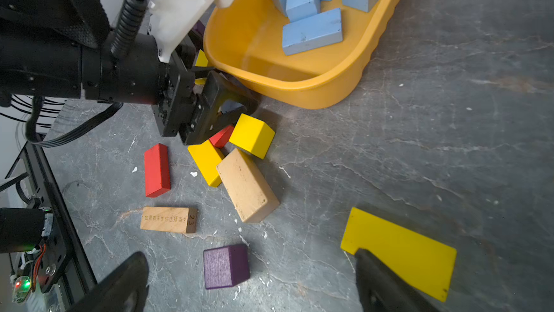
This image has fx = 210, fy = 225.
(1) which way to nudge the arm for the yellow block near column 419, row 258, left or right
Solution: Going by the photo, right.
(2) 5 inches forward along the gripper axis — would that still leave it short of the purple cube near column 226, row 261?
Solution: nope
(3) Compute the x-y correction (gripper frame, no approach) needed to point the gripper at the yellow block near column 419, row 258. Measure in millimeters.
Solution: The sideways and vertical offset from the gripper's axis to the yellow block near column 419, row 258 is 107 millimeters right and 36 millimeters down.
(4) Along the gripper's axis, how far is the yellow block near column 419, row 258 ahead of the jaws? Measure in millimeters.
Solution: Looks like 28 millimeters.
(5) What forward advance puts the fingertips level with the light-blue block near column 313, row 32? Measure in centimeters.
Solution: 18 centimeters more.
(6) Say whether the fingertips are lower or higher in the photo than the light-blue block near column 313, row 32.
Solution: In the photo, the fingertips appear lower than the light-blue block near column 313, row 32.
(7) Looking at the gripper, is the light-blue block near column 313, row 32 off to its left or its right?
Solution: Right!
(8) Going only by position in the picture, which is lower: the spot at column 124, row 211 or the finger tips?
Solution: In the picture, the finger tips appear lower than the spot at column 124, row 211.
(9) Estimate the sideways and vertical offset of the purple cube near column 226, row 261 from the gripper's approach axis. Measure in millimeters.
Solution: The in-plane displacement from the gripper axis to the purple cube near column 226, row 261 amounts to 21 millimeters left and 77 millimeters down.
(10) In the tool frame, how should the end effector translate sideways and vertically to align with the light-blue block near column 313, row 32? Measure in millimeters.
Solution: It's 63 millimeters right and 80 millimeters up in the gripper's frame.
